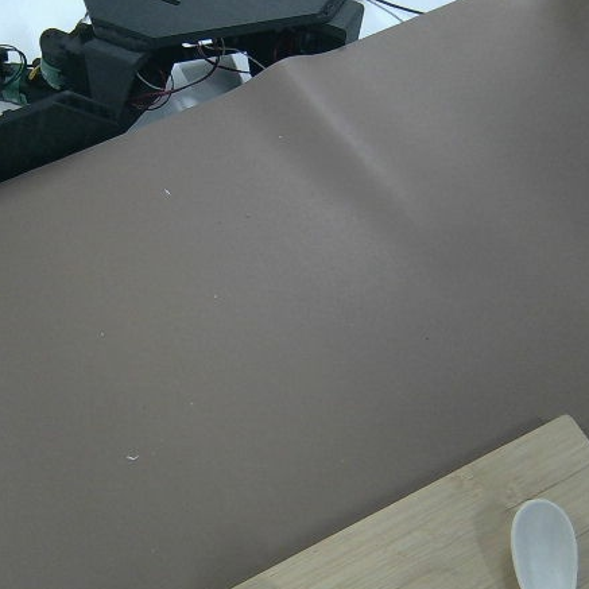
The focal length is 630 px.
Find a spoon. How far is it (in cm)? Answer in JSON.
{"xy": [542, 533], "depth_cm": 35.3}
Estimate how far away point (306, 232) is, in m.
0.49
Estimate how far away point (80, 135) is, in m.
0.53
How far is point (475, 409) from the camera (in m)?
0.42
